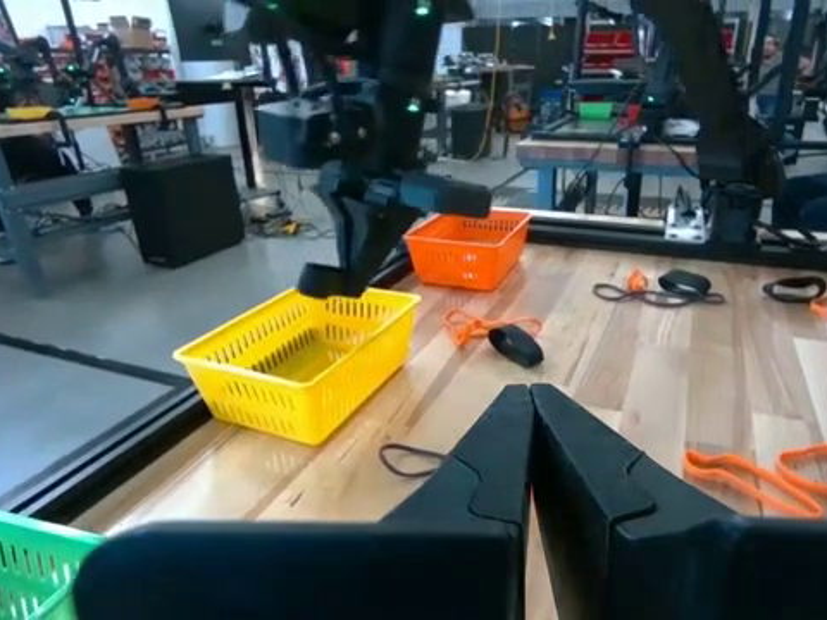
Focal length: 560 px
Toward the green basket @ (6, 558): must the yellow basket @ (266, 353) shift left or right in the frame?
left
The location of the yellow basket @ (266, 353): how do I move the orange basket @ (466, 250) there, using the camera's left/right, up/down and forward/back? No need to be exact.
left 15 cm, down 10 cm and back 17 cm
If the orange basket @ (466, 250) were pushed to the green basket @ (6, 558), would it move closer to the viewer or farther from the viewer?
closer
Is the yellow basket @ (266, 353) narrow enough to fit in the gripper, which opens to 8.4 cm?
no
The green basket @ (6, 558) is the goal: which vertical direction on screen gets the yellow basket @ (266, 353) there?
down
